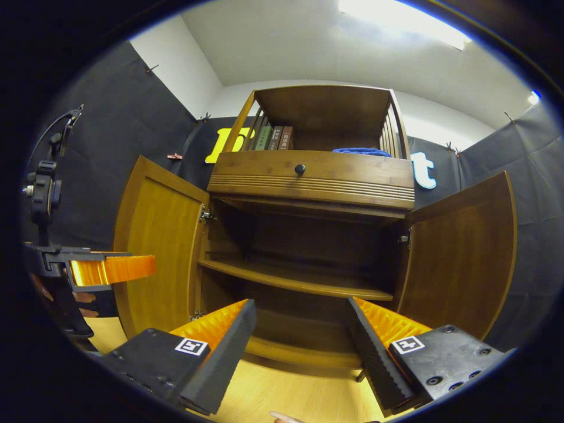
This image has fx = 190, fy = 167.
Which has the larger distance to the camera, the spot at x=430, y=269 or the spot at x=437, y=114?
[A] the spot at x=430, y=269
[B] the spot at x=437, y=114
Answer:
[B] the spot at x=437, y=114
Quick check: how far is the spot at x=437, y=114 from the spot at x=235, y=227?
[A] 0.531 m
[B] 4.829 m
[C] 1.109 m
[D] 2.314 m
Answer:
[D] 2.314 m
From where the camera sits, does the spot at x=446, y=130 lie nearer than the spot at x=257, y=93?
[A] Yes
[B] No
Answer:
[B] No
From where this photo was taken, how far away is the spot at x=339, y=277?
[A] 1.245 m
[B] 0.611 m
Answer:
[B] 0.611 m
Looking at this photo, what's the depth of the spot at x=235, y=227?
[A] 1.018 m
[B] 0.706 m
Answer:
[B] 0.706 m
